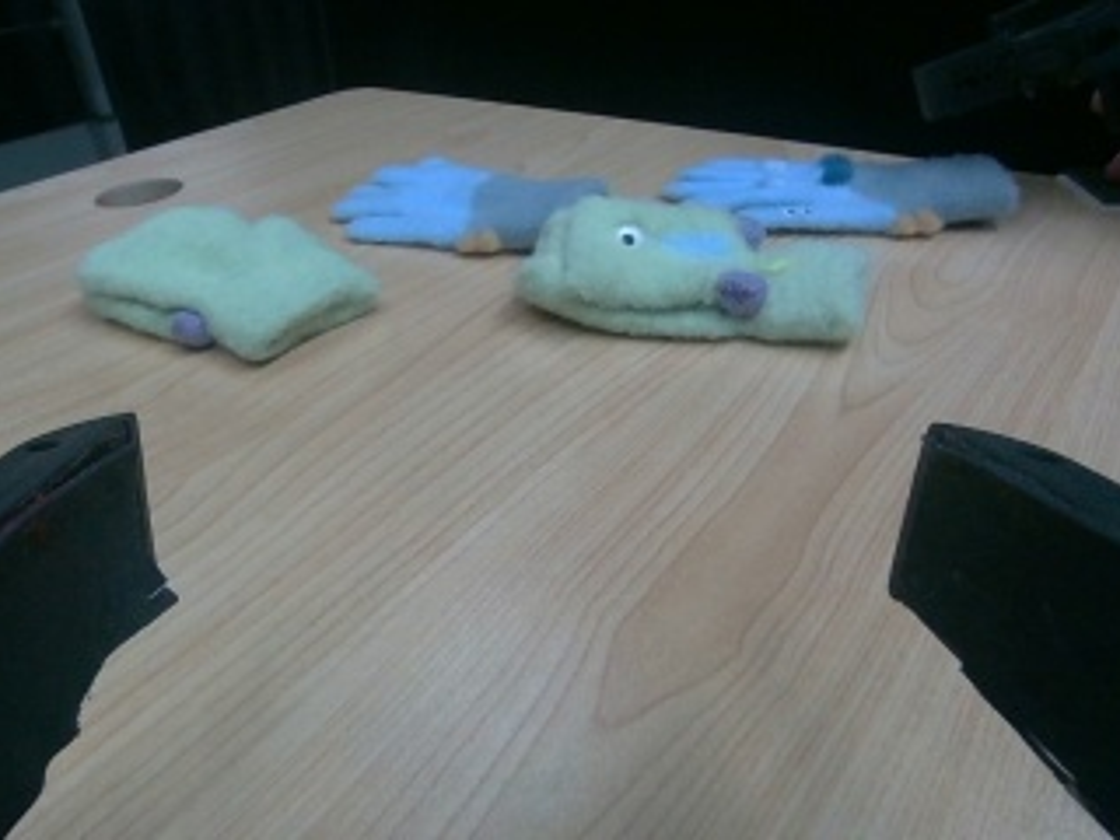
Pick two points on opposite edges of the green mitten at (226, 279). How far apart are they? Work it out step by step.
Real size ≈ 11.2 cm
Endpoints: (93, 251), (370, 311)
Size in the image = √((370 - 93)² + (311 - 251)²) = 283 px
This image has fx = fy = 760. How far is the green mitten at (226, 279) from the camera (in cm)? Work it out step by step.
Distance from the camera = focal length × real size / size in the image = 760 × 11.2 / 283 = 30.1 cm
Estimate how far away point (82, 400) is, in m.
0.253
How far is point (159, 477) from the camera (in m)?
0.216
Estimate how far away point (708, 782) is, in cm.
13.3
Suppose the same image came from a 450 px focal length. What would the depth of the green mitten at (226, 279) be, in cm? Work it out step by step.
Distance from the camera = focal length × real size / size in the image = 450 × 11.2 / 283 = 17.8 cm
